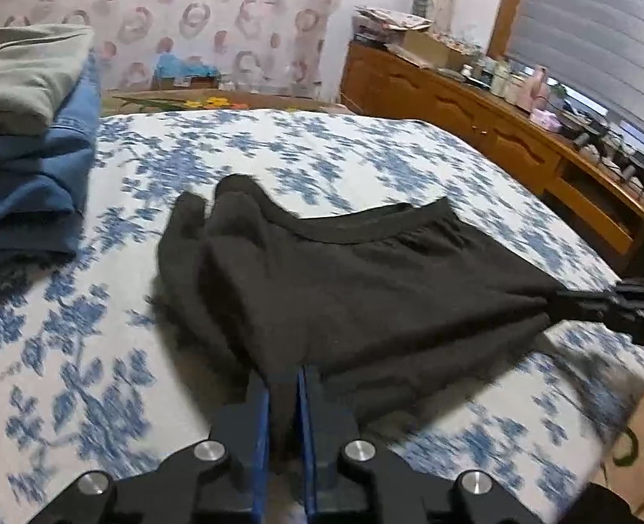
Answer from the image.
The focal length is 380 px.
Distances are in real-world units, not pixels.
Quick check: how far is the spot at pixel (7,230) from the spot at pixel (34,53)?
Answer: 17.2 cm
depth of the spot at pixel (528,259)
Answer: 31.8 cm
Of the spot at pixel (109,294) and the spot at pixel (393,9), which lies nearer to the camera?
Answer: the spot at pixel (109,294)
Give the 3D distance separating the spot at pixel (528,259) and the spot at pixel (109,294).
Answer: 33.9 cm
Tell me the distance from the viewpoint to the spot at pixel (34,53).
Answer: 19.9 cm
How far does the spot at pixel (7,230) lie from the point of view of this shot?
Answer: 14.4 cm
